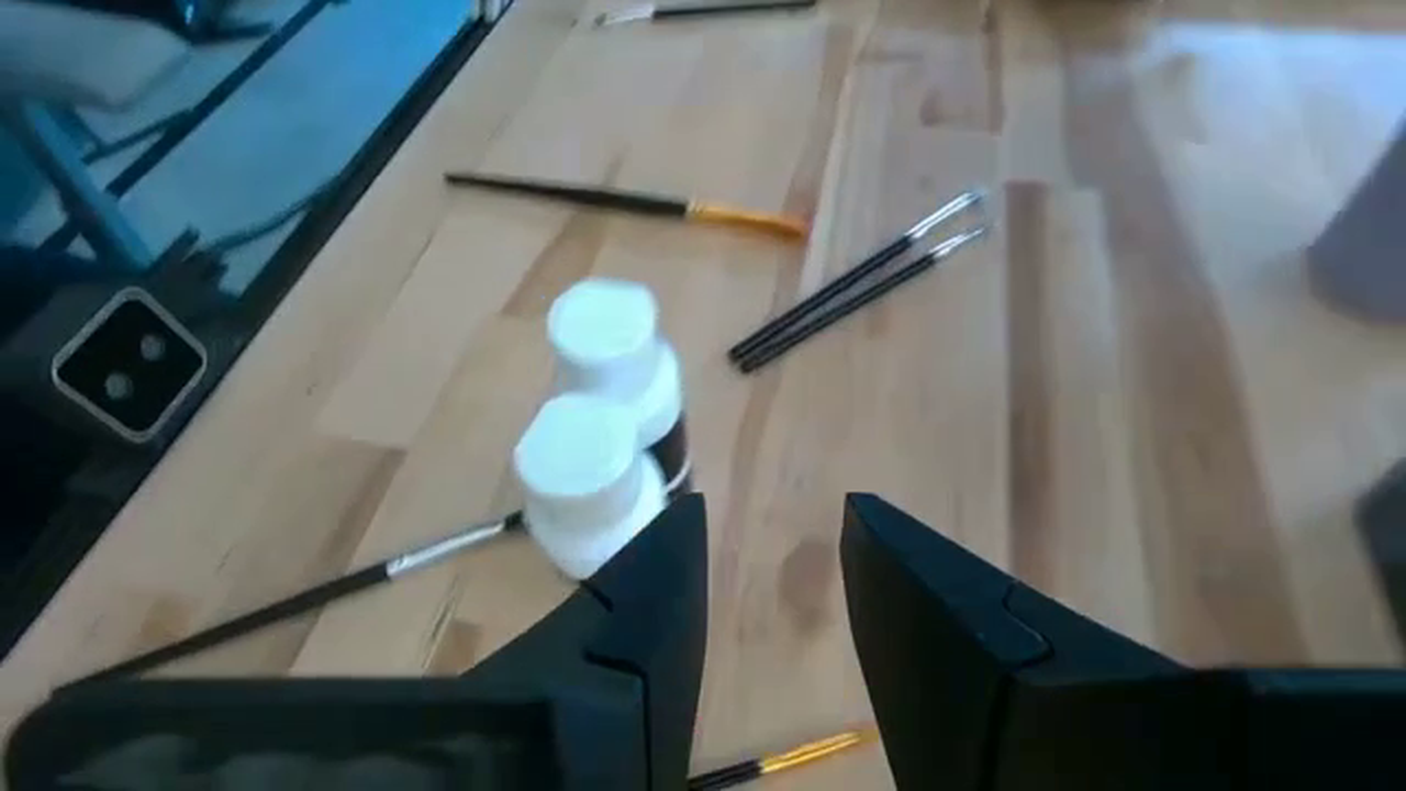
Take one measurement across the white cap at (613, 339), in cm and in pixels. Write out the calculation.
Actual span ≈ 2.6 cm
Edges: (550, 339), (657, 339)
Apparent span = 657 − 550 = 107 px
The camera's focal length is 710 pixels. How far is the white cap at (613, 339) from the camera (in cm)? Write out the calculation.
Distance from the camera = focal length × actual span / apparent span = 710 × 2.6 / 107 = 17.3 cm
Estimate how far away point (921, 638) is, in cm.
7.4
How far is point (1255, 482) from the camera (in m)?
0.25
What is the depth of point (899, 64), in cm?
41.0
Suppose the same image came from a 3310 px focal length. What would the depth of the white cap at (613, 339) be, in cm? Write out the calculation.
Distance from the camera = focal length × actual span / apparent span = 3310 × 2.6 / 107 = 80.4 cm
